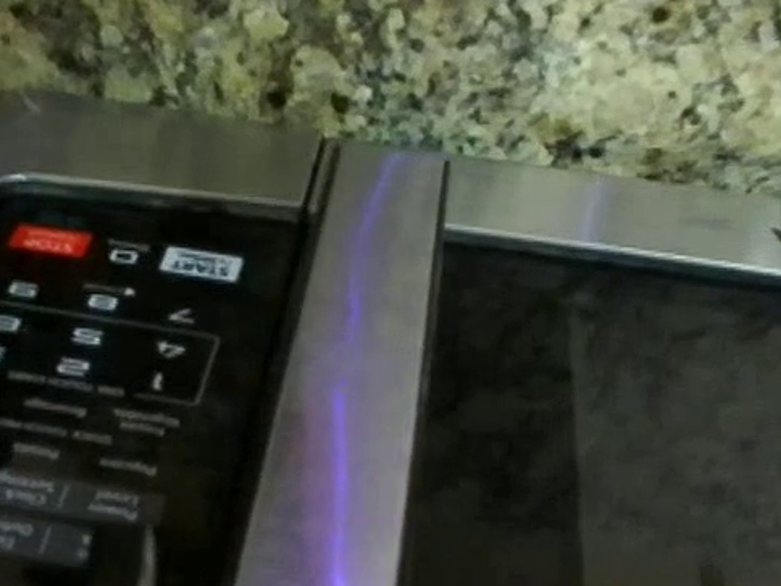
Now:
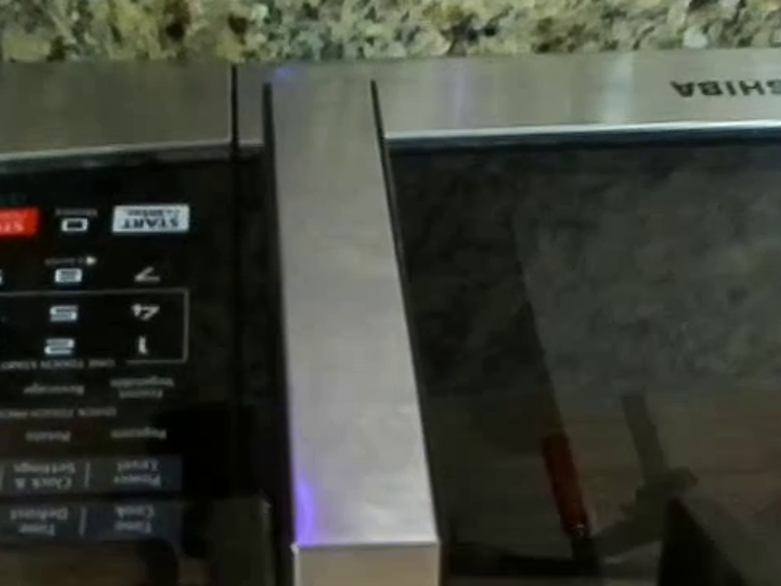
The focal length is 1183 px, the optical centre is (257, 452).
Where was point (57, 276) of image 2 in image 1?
[91, 301]
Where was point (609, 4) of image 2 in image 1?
[724, 144]
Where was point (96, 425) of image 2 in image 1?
[87, 449]
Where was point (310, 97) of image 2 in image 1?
[379, 170]
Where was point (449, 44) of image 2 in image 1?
[552, 157]
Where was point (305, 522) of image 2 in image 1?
[247, 573]
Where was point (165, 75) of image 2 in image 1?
[254, 134]
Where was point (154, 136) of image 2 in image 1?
[225, 187]
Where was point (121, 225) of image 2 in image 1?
[170, 265]
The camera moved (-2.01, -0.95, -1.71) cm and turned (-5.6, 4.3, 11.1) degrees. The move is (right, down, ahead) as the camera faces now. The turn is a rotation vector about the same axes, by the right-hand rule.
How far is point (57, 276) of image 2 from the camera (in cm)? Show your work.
In image 1: (91, 301)
Lens distortion: small
With the camera's turn undone = (91, 301) rotated by (5.6, -4.3, -11.1) degrees = (-42, 224)
Parallax in x = -42 − 57 = -99 px
Pixels from centre = -42 − 257 = -299 px
Depth = (focal length × move right − pixels from centre × move ahead) / parallax = (1183 × (-2.01) − (-299) × (-1.71)) / (-99) = (-2377.83 − 511.29) / (-99) = -2889.12 / (-99) = 29.2 cm
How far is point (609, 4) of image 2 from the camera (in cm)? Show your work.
In image 1: (724, 144)
Lens distortion: small
With the camera's turn undone = (724, 144) rotated by (5.6, -4.3, -11.1) degrees = (560, -51)
Parallax in y = -51 − 4 = -55 px
Pixels from centre = -51 − 452 = -503 px
Depth = (focal length × move down − pixels from centre × move ahead) / parallax = (1183 × (-0.95) − (-503) × (-1.71)) / (-55) = (-1123.85 − 860.13) / (-55) = -1983.98 / (-55) = 36.1 cm
